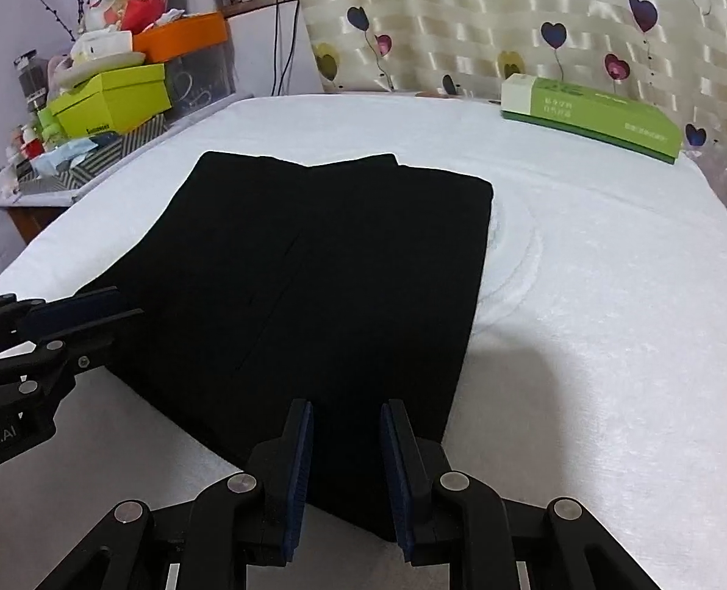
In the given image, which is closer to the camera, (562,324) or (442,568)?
(442,568)

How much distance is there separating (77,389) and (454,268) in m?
0.212

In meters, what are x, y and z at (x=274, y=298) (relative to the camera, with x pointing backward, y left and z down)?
(-0.167, 0.040, 0.001)

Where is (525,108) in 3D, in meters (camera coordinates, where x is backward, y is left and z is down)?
(-0.386, -0.198, -0.228)

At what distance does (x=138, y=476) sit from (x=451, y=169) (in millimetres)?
304

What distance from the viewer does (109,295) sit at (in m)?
0.152

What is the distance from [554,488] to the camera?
0.367ft

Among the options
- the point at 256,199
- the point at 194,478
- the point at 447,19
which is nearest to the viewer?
the point at 194,478

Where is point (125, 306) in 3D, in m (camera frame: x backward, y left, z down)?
(-0.158, 0.116, 0.004)

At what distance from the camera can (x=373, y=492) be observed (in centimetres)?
11.3

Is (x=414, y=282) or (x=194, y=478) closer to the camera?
(x=194, y=478)

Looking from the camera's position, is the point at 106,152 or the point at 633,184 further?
the point at 106,152

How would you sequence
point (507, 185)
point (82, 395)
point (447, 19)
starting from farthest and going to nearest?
point (447, 19)
point (507, 185)
point (82, 395)

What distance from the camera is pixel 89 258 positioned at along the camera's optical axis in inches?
10.22

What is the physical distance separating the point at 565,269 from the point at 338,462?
0.166 metres

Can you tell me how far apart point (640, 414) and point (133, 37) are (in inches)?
32.76

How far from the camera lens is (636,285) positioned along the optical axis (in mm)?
183

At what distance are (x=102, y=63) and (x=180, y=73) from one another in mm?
195

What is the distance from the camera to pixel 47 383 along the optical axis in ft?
0.286

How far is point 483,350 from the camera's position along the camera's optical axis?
162 mm

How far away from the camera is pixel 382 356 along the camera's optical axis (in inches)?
5.59

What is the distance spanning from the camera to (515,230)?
0.228 meters

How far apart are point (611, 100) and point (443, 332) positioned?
0.448m
